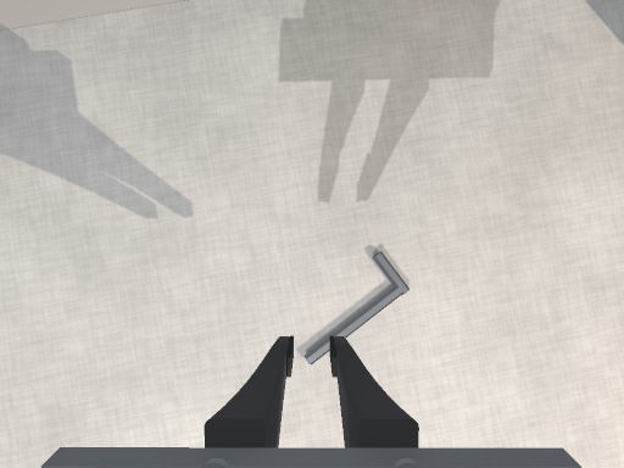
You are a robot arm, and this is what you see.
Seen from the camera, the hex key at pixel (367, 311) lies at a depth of 21.6 centimetres.
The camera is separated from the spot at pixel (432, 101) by 23.1 centimetres.
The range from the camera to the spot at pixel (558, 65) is 23.6 centimetres.
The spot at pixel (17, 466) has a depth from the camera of 20.9 centimetres.
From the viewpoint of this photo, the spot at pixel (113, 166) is 22.1 centimetres away.
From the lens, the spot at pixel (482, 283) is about 22.6 centimetres away.
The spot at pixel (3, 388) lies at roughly 21.1 centimetres from the camera.
